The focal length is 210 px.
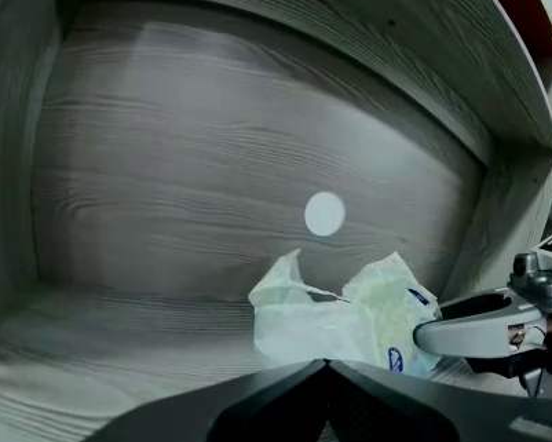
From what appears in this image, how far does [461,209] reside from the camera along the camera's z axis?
10.65 inches

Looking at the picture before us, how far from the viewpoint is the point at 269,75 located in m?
0.182

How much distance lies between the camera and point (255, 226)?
0.686 ft

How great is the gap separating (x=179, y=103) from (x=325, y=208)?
0.557ft

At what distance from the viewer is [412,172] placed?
0.771 feet

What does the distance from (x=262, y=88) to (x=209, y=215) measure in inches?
4.87

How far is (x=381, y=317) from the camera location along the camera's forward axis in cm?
14.3

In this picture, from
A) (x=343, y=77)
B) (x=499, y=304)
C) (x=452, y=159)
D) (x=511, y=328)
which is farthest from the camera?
(x=452, y=159)

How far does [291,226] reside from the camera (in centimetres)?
21.7

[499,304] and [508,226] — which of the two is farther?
[508,226]

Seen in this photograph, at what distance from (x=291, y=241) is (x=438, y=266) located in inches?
10.88

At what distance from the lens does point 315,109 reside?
0.197 metres

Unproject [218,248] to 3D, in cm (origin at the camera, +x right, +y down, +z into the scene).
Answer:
(-5.7, 2.6, 20.5)

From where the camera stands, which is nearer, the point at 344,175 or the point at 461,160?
the point at 344,175

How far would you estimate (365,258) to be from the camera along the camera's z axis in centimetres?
24.6

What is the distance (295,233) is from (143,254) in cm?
15.0

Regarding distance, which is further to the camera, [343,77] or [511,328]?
[343,77]

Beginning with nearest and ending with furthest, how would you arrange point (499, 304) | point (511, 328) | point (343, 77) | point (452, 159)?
point (511, 328) < point (499, 304) < point (343, 77) < point (452, 159)

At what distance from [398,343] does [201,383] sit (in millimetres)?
154

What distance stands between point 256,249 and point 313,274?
0.073 meters

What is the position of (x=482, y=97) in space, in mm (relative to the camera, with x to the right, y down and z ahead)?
(255, -186, 180)

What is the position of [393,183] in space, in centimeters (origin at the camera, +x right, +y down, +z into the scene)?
(14.2, -5.1, 23.3)

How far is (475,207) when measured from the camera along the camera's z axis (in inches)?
10.84
